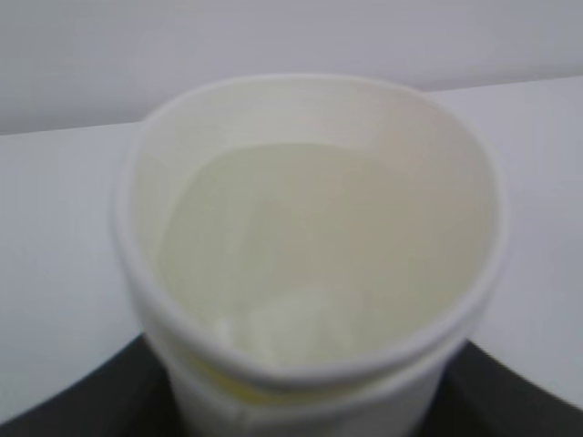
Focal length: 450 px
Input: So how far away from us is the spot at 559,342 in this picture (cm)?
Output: Approximately 17.6cm
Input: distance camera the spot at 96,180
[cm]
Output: Approximately 25.4cm
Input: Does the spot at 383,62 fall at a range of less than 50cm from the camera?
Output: Yep
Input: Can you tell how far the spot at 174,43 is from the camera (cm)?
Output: Approximately 31.5cm
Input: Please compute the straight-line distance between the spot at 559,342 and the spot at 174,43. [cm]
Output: Approximately 28.6cm
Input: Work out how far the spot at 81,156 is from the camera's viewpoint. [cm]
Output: Approximately 27.3cm
